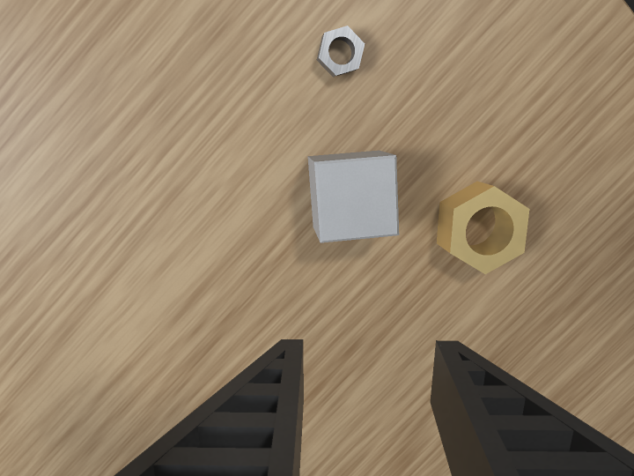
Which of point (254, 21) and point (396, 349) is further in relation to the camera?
point (396, 349)

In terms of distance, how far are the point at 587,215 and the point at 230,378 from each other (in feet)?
0.700

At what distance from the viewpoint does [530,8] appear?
0.796 feet

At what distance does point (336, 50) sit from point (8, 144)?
0.160 metres

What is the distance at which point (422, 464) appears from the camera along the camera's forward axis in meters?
0.297

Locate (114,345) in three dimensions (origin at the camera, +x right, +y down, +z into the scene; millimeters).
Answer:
(-106, 56, 261)

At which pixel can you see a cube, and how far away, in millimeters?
(354,196), 218 millimeters

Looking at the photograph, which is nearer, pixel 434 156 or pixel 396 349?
pixel 434 156

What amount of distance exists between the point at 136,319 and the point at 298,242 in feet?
0.305

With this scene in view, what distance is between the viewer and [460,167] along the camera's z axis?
257mm

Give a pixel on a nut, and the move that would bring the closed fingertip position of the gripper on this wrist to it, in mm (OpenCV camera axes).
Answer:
[502,234], offset (84, -31, 149)

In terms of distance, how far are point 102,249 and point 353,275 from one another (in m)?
0.128

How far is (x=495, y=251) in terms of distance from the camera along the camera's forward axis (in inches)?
9.87

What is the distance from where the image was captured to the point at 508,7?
24.1 centimetres

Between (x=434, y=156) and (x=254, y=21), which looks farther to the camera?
(x=434, y=156)

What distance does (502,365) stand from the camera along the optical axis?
11.29 inches

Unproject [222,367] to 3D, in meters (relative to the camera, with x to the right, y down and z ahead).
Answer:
(-0.051, 0.070, 0.269)

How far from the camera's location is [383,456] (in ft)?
0.961

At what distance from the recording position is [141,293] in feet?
0.838
